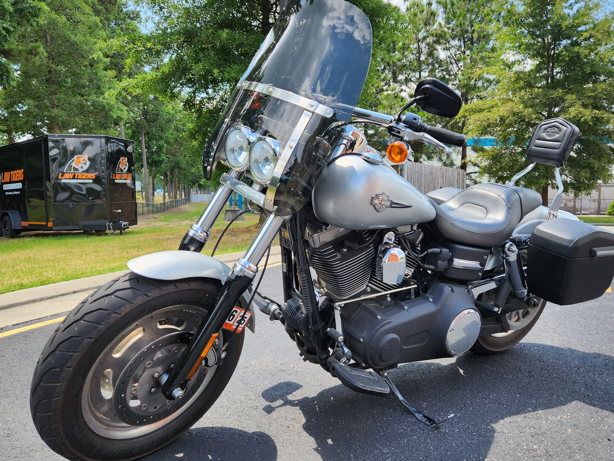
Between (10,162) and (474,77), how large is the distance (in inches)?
853

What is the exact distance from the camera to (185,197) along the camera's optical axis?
73.4 m

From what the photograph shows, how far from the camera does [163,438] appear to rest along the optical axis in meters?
2.12

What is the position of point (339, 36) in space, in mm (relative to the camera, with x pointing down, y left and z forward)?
(-979, -167, 2125)

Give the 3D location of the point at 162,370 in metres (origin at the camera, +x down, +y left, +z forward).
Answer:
(0.65, 0.68, 2.02)

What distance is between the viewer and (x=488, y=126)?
18890 millimetres

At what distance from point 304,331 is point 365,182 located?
87cm

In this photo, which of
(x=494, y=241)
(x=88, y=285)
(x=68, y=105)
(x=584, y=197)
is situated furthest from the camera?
(x=584, y=197)

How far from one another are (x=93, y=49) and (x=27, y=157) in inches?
414

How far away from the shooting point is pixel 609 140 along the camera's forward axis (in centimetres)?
1721

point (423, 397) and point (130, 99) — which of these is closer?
point (423, 397)

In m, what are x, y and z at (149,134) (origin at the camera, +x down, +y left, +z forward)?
(-7.60, 12.40, 33.50)

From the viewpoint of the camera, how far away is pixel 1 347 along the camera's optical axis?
3.67 metres

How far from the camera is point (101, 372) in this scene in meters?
1.91

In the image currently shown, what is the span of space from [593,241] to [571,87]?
18728 mm

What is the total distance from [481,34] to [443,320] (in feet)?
87.4

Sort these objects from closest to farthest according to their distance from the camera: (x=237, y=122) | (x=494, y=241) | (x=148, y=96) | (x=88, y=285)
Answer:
1. (x=237, y=122)
2. (x=494, y=241)
3. (x=88, y=285)
4. (x=148, y=96)

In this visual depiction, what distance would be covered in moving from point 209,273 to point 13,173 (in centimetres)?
1494

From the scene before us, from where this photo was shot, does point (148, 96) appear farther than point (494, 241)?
Yes

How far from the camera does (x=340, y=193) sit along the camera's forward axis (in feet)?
6.52

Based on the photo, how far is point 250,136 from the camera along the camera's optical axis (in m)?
1.98

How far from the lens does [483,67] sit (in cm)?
2105

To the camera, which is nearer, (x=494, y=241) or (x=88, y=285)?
(x=494, y=241)
